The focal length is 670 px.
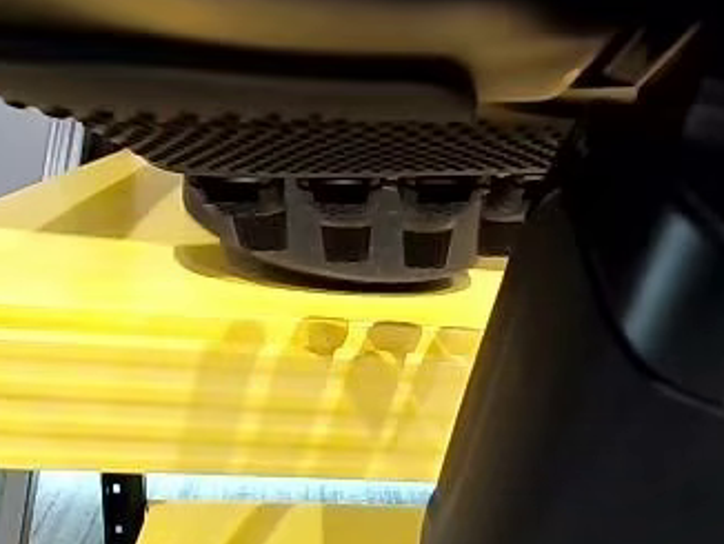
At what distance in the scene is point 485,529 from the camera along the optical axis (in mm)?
67

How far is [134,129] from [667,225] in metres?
0.057

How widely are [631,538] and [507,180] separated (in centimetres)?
4.4

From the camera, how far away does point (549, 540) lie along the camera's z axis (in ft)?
0.201

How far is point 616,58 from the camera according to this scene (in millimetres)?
56

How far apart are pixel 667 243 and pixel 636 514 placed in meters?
0.024

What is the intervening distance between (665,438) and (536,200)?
0.028 metres

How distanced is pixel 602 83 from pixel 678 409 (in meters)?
0.029

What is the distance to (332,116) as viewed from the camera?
6.8cm

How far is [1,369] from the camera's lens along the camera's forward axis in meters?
0.219

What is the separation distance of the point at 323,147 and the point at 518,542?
0.155 ft

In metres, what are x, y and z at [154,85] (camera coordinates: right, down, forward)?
(-0.019, -0.017, 0.063)

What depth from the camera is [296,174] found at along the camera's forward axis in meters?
0.087

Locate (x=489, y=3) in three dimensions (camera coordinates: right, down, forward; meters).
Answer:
(0.010, -0.020, 0.052)

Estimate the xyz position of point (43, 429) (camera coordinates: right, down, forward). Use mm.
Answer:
(-105, 53, 224)

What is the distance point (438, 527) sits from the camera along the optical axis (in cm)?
7.7

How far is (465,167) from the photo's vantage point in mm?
80

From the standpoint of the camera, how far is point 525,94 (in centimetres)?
6.1
